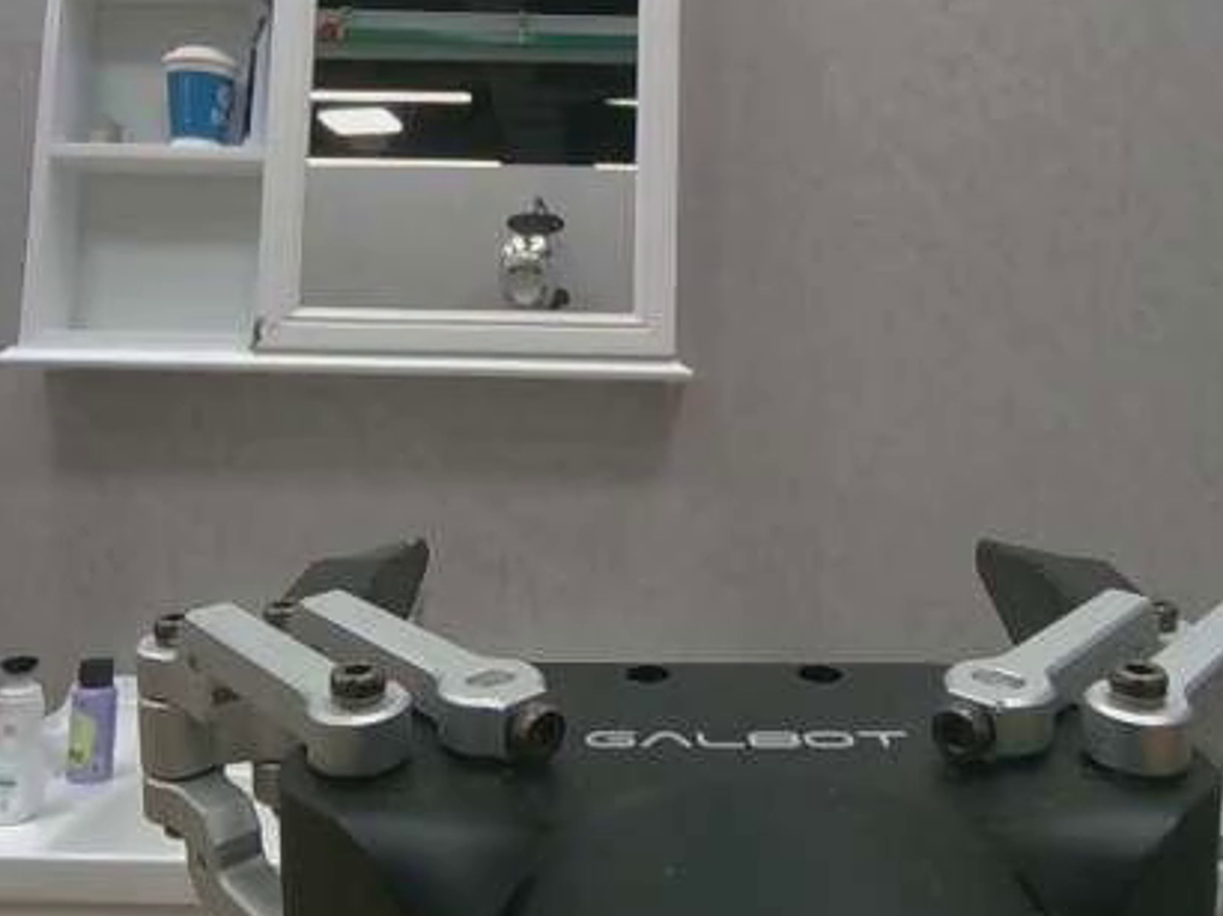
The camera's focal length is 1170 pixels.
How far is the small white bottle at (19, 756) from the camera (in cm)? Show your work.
Physical size ~ 14.6 cm
Opposite edges: (12, 823), (31, 657)
Size in the image = sqrt((31 - 12)**2 + (823 - 657)**2) = 167 px
Distance from the camera = focal length * physical size / size in the image = 1170 * 14.6 / 167 = 102.3 cm
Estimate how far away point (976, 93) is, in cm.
138.3
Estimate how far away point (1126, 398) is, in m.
1.352
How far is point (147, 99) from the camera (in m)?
1.385
